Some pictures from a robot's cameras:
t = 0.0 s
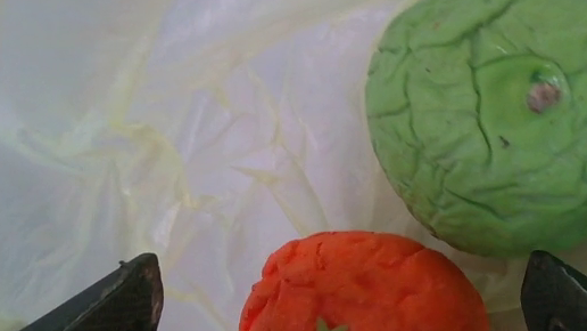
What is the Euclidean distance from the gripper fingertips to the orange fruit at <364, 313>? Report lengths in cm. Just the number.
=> 1.5
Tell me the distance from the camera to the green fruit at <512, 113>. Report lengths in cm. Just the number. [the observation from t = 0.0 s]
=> 9.1
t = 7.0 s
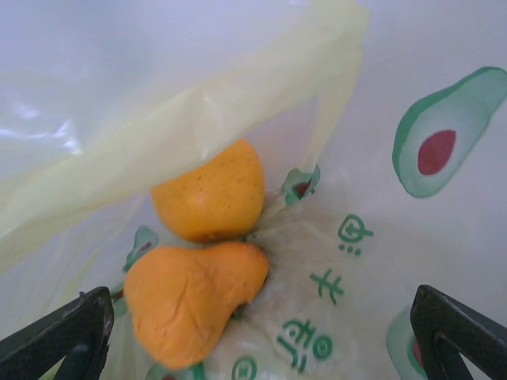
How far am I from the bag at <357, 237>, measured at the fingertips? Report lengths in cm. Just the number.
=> 10.8
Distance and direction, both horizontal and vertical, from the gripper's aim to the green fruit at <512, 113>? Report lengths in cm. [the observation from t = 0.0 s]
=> right: 3.4, up: 3.3
